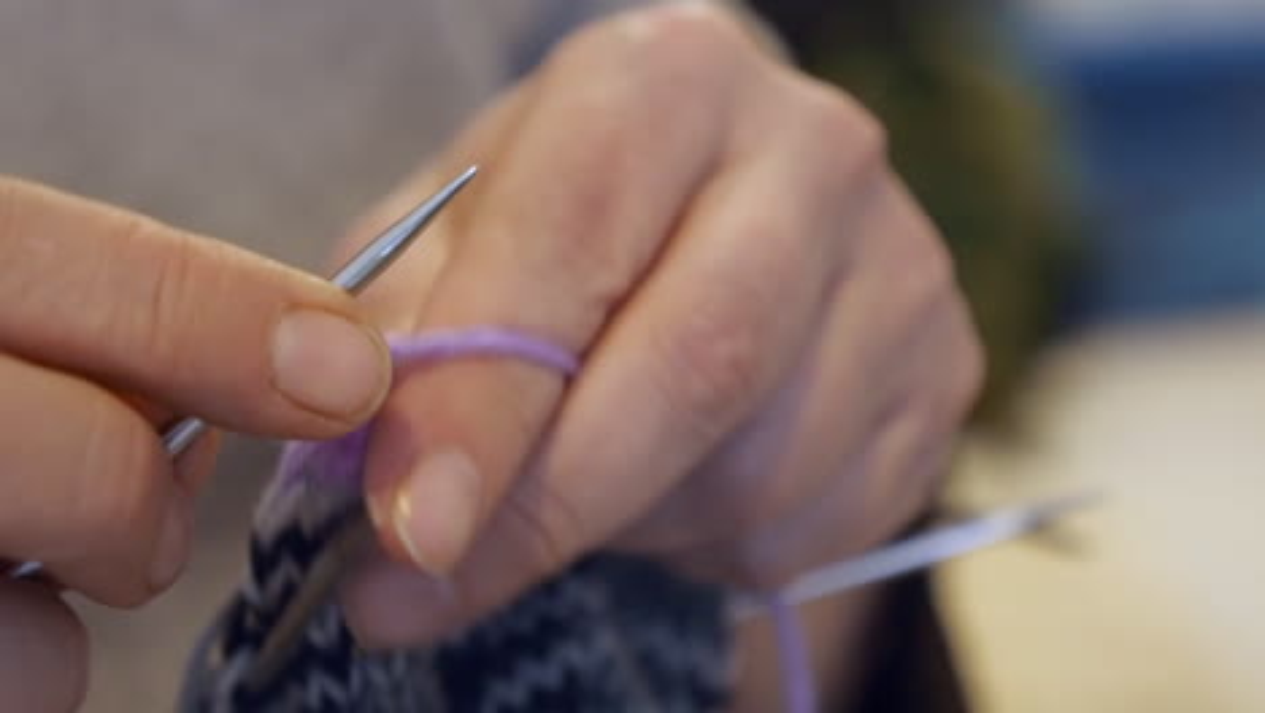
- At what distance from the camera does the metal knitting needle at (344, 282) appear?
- Depth: 0.25 m.
